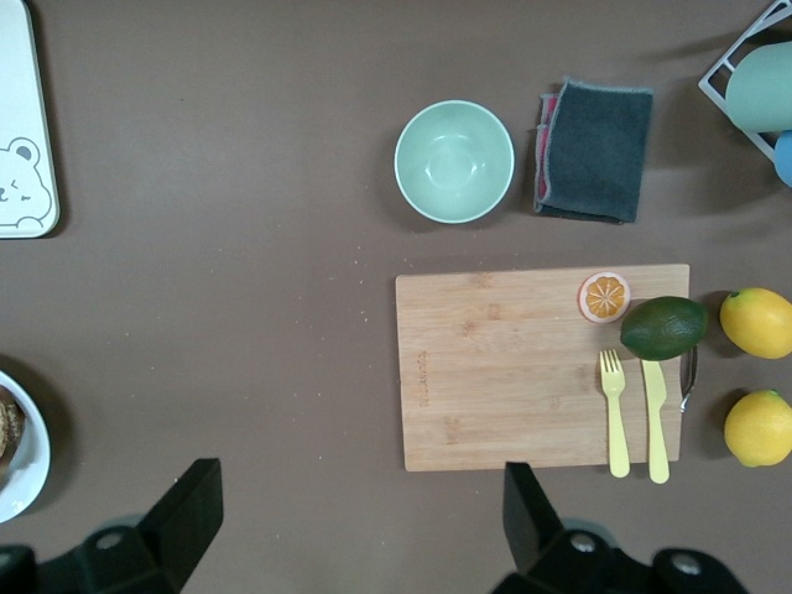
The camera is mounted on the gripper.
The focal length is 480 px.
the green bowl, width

Close to 4.7 in.

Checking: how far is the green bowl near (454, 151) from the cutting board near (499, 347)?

The distance is about 8.8 in.

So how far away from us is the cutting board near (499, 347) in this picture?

21.7 in.

